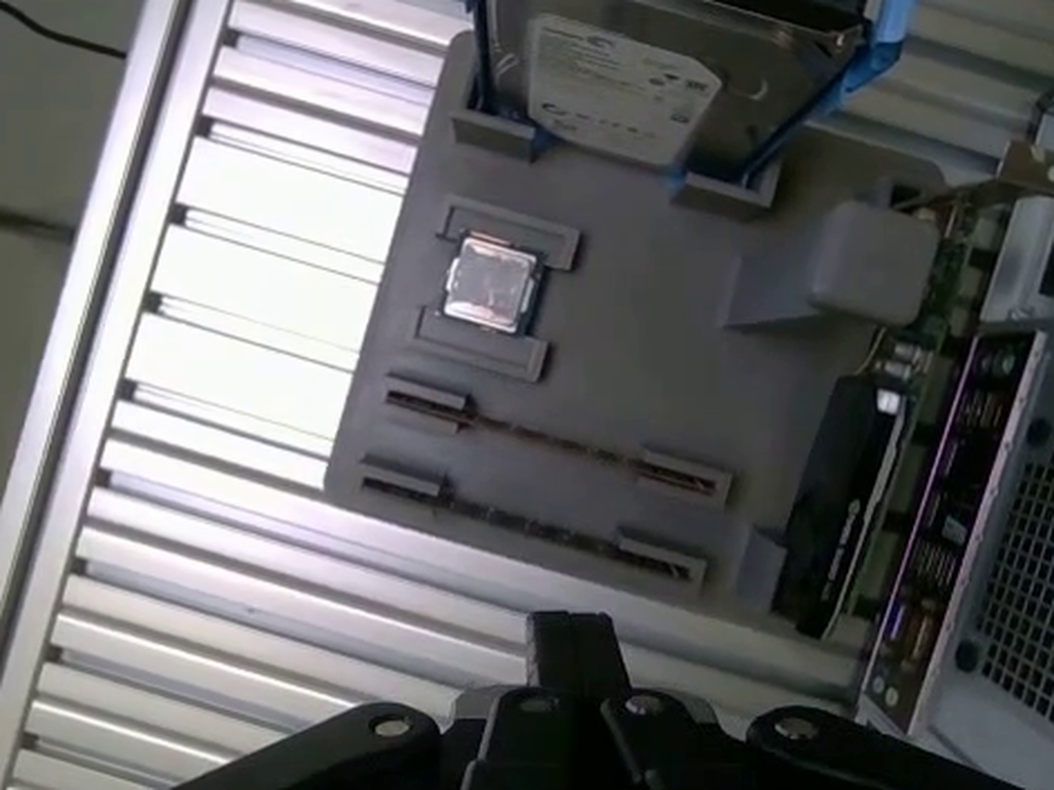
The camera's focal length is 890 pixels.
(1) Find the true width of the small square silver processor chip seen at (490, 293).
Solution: 3.4 cm
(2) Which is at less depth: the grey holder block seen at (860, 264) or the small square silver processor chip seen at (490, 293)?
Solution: the grey holder block
